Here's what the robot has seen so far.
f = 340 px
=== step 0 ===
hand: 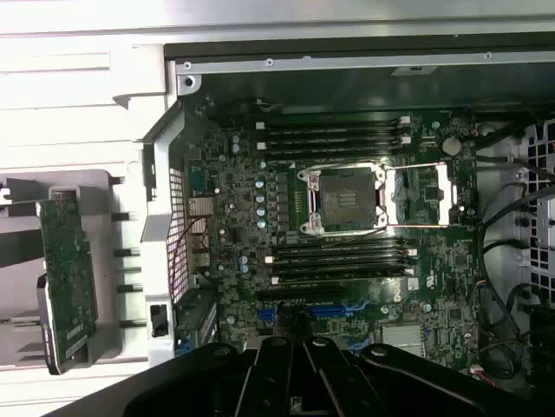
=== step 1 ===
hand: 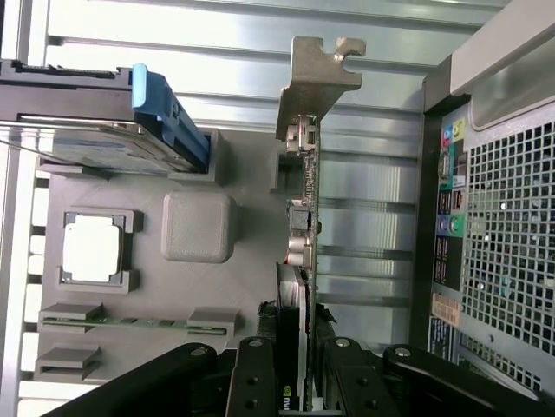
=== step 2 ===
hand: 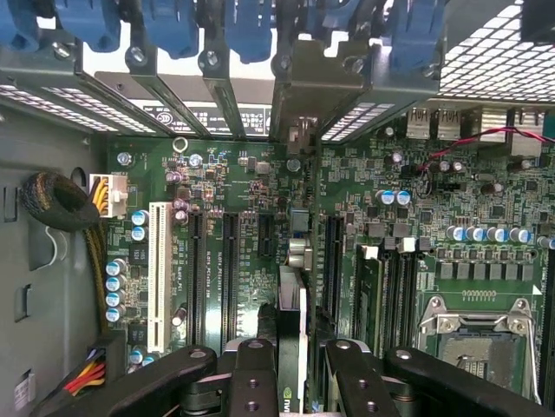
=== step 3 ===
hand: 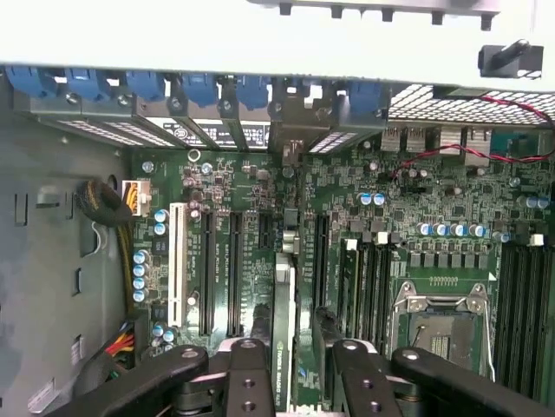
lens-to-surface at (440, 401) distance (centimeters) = 9
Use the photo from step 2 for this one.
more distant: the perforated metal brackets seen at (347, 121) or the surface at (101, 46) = perforated metal brackets seen at (347, 121)
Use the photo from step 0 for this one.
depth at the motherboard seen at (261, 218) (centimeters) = 36
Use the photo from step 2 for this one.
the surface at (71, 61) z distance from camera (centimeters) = 9
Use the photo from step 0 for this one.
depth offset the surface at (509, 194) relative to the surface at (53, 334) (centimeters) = 8
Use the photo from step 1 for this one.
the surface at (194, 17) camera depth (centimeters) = 29
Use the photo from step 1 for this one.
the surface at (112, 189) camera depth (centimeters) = 28
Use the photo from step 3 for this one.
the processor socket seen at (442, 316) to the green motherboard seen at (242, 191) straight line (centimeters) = 18
